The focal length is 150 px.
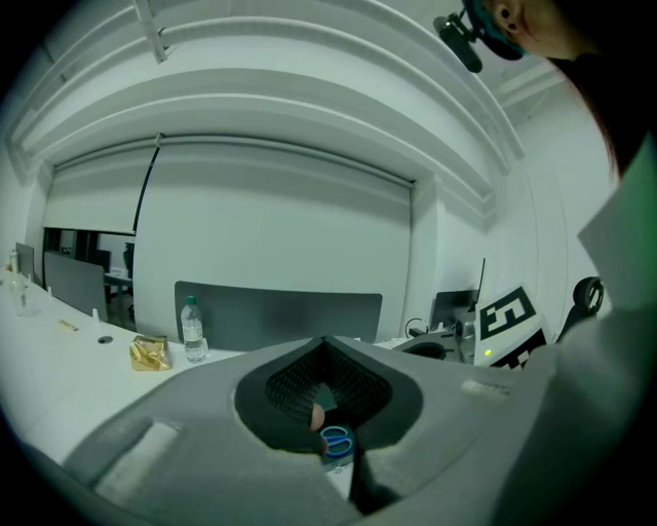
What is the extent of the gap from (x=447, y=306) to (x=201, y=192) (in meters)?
1.604

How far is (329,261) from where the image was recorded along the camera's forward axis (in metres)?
0.867

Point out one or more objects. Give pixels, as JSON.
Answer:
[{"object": "scissors", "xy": [337, 444]}]

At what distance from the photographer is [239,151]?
70.8 centimetres

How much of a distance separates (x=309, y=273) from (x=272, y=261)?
0.677ft

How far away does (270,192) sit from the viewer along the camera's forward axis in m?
0.769

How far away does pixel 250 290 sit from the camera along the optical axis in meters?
0.493

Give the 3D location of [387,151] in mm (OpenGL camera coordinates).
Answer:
(368, 669, -788)

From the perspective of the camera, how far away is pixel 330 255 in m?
0.868

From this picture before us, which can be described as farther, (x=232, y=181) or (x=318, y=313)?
(x=232, y=181)

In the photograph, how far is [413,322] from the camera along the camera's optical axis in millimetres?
927

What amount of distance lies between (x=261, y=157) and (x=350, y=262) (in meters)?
0.804

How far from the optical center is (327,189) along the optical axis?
2.837ft

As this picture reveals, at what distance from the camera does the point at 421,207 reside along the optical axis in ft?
3.244

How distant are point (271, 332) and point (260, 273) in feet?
1.110

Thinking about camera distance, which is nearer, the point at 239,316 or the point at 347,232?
the point at 239,316

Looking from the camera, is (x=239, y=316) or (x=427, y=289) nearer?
(x=239, y=316)

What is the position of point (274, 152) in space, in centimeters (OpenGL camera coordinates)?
(-30.4, 63.7, -76.9)
